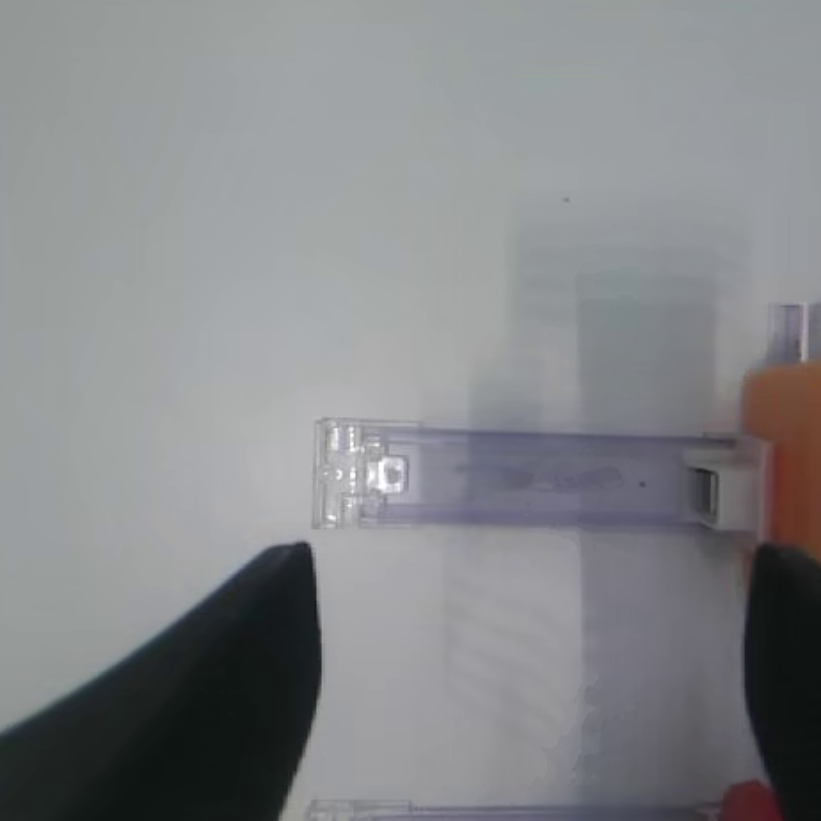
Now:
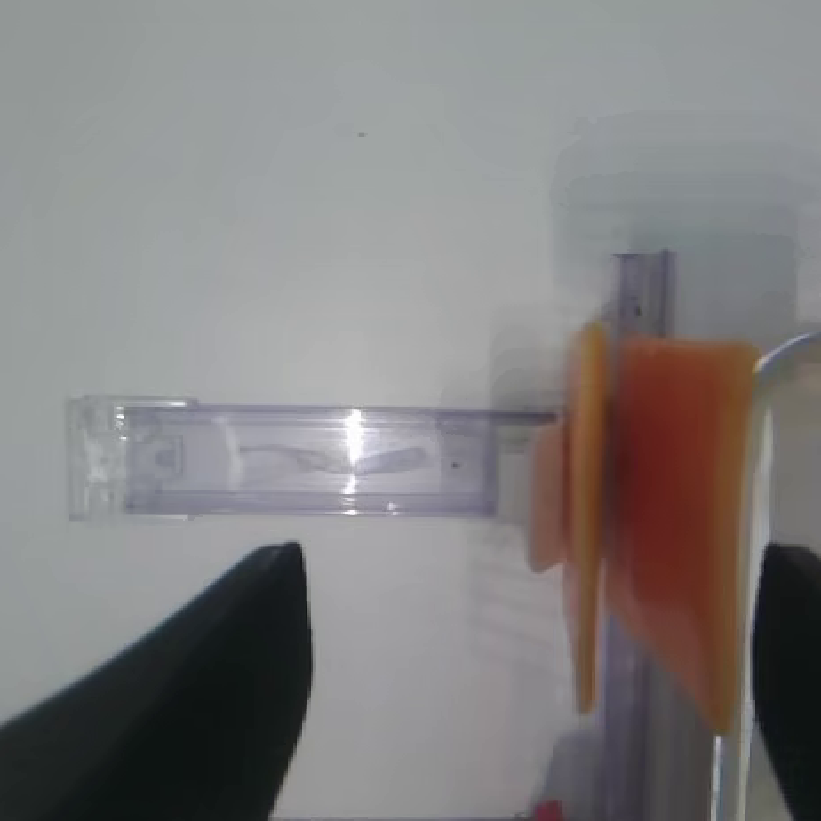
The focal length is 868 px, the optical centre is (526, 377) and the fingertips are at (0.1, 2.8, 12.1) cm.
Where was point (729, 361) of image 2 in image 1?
out of view
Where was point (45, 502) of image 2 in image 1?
[288, 512]
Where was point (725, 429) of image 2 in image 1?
out of view
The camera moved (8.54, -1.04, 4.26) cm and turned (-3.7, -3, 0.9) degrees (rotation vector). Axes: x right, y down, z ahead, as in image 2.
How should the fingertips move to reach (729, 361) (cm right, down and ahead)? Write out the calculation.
In image 1: out of view, so can't triangulate
Depth by eye ≈ 18.5 cm
Right of the camera = (x - centre x) * depth / focal length = (729 - 526) * 18.5 / 868 = 4.3 cm
Down from the camera = (y - centre y) * depth / focal length = (361 - 377) * 18.5 / 868 = -0.3 cm
Offset = (right, down, depth) - fingertips = (4.3, -0.3, 18.5) - (0.1, 2.8, 12.1) = (4.2, -3.1, 6.4) cm
If I closed now, would that point be between the fingertips? no
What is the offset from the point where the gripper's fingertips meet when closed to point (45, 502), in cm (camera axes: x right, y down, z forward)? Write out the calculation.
In image 1: (288, 512)
Lens distortion: small
Without the rotation = (288, 512) rotated by (3.7, 3, -0.9) degrees = (340, 457)
Shift in x = 340 - 45 = 295 px
Pixels from centre = 340 - 526 = -186 px
Depth = (focal length * move right - pixels from centre * move ahead) / shift = (868 * 8.54 - (-186) * 4.26) / 295 = (7412.72 - (-792.36)) / 295 = 8205.08 / 295 = 27.8 cm
Right of the camera ≈ -15.2 cm
Down from the camera ≈ 3.9 cm
Offset = (right, down, depth) - fingertips = (-15.2, 3.9, 27.8) - (0.1, 2.8, 12.1) = (-15.3, 1.1, 15.7) cm
If I closed now, would that point be between the fingertips? no
